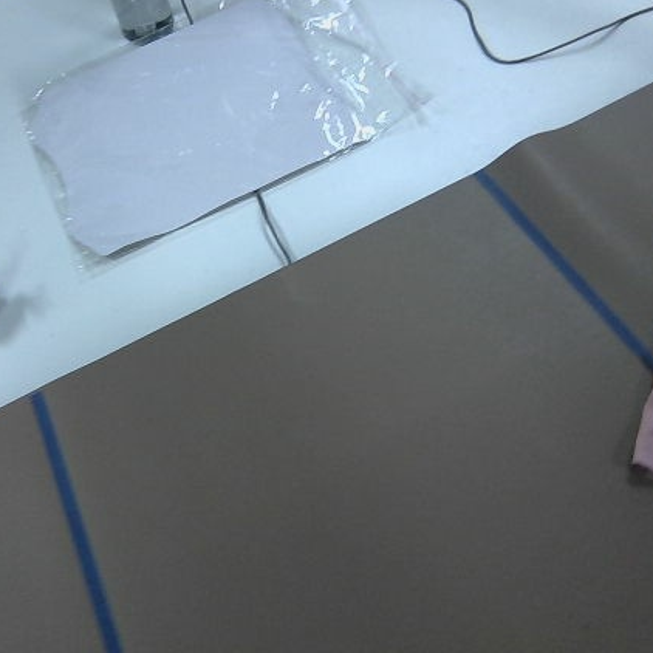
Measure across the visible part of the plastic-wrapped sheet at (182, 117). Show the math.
True size: about 41.6 cm
Endpoints: (56, 177), (369, 31)
Size in the image = sqrt((369 - 56)^2 + (177 - 31)^2) = 345 px
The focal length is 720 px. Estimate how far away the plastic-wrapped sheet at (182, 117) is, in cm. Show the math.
Depth = focal length * true size / size in the image = 720 * 41.6 / 345 = 86.8 cm
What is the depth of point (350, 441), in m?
0.507
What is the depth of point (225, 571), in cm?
46.9
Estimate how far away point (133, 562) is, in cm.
48.0
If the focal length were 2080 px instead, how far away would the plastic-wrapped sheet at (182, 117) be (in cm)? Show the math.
Depth = focal length * true size / size in the image = 2080 * 41.6 / 345 = 250.8 cm
